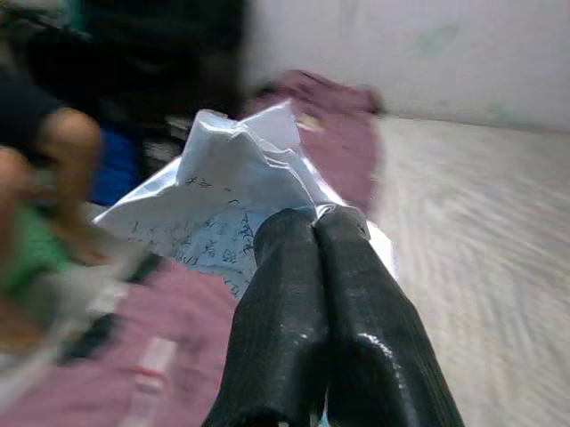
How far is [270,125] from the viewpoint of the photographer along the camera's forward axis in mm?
104

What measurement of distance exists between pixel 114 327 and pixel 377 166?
0.724 meters

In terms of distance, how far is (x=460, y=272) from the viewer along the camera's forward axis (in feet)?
2.083

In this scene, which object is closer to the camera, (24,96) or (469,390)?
(469,390)

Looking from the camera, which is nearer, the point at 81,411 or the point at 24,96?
the point at 81,411

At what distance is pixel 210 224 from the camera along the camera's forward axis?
11.0cm

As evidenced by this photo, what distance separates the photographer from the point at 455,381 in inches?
18.32

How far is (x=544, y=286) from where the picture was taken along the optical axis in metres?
0.612

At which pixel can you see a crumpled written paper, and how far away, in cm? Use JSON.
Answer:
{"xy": [223, 190], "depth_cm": 10.1}

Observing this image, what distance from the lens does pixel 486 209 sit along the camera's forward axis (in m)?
0.809

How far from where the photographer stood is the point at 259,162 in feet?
0.306

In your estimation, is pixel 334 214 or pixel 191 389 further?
pixel 191 389

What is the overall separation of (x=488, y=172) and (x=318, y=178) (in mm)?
1003

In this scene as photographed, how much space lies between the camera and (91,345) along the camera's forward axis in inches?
18.13

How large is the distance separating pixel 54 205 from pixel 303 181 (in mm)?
1076

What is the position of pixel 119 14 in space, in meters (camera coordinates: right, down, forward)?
(-0.444, -0.530, 0.974)

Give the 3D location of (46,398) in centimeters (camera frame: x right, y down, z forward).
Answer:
(-25.5, 20.2, 39.1)

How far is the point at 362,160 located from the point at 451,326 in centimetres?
49.7
